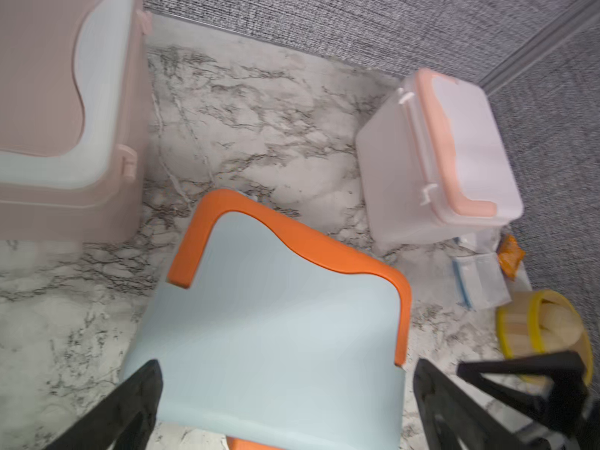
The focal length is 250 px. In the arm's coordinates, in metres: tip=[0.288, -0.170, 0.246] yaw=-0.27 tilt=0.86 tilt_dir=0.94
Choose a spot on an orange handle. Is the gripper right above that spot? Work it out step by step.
Orange handle: pixel (304, 241)
Going straight down, the gripper lands at: (233, 348)
Error right in the picture ≈ 0.056 m
Error up in the picture ≈ 0.076 m
Picture right, in the arm's axes = (cos(yaw), sin(yaw)) = (cos(-0.27), sin(-0.27)) = (0.964, -0.267)
Picture up, in the arm's axes = (-sin(yaw), cos(yaw)) = (0.267, 0.964)
Move = error right * picture right + error up * picture up = 0.056 * (0.964, -0.267) + 0.076 * (0.267, 0.964) = (0.074, 0.058) m
New position = tip + move = (0.288, -0.170) + (0.074, 0.058) = (0.362, -0.112) m
Length of the move = sqrt(0.074^2 + 0.058^2) = 0.094 m
Lined up (within 0.02 m)? 0.094 >= 0.02, so no
